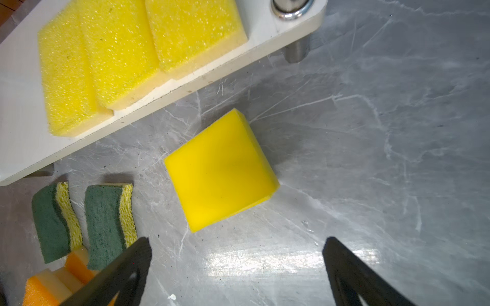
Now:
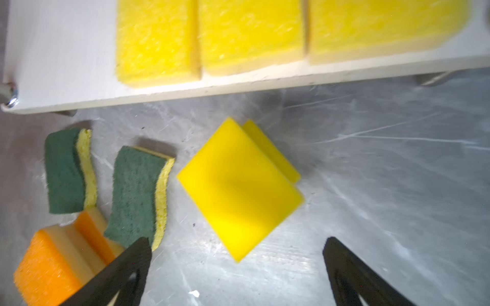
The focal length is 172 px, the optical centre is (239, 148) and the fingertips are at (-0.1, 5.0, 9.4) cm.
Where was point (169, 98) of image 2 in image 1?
[102, 135]
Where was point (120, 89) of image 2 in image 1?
[64, 141]
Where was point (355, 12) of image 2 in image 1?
[177, 38]
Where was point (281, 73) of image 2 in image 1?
[162, 92]
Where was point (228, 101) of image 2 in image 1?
[161, 122]
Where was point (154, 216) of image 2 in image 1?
[121, 237]
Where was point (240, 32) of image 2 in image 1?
[117, 74]
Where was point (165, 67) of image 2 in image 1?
[79, 114]
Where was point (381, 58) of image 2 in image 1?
[217, 60]
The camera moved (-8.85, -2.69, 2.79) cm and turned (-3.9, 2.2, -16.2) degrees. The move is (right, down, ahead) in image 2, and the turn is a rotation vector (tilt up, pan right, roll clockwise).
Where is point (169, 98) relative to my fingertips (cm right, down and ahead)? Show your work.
Match in image 1: (102, 135)
Lens distortion: small
With the camera's turn undone = (102, 135) rotated by (3.9, -2.2, 16.2) degrees = (100, 82)
Parallax in x = 100 - 169 = -69 px
Pixels from centre = 100 - 239 = -139 px
Depth = (focal length × move right - pixels from centre × move ahead) / parallax = (172 × (-8.85) - (-139) × 2.79) / (-69) = (-1522.2 - (-387.81)) / (-69) = -1134.39 / (-69) = 16.4 cm
Right of the camera ≈ -6.7 cm
Down from the camera ≈ -4.5 cm
Offset = (right, down, depth) - fingertips = (-6.7, -4.5, 16.4) - (-0.1, 5.0, 9.4) = (-6.6, -9.5, 7.0) cm
Between the fingers? no
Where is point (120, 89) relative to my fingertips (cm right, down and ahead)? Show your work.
Match in image 1: (64, 141)
Lens distortion: small
With the camera's turn undone = (64, 141) rotated by (3.9, -2.2, 16.2) degrees = (58, 76)
Parallax in x = 58 - 120 = -62 px
Pixels from centre = 58 - 239 = -181 px
Depth = (focal length × move right - pixels from centre × move ahead) / parallax = (172 × (-8.85) - (-181) × 2.79) / (-62) = (-1522.2 - (-504.99)) / (-62) = -1017.21 / (-62) = 16.4 cm
Right of the camera ≈ -11.3 cm
Down from the camera ≈ -5.3 cm
Offset = (right, down, depth) - fingertips = (-11.3, -5.3, 16.4) - (-0.1, 5.0, 9.4) = (-11.2, -10.3, 7.0) cm
Between the fingers? no
